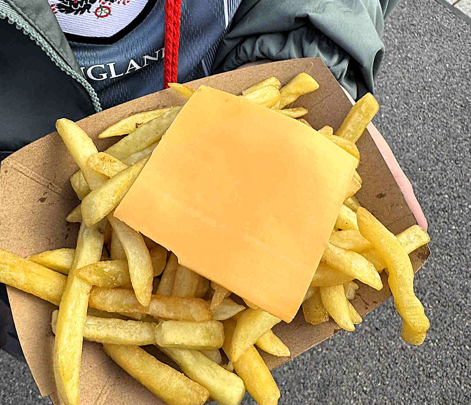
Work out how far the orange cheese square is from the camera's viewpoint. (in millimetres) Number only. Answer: 313
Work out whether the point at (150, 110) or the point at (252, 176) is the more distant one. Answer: point at (150, 110)
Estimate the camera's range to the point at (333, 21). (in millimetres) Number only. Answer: 398
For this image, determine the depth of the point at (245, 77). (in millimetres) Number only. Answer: 387
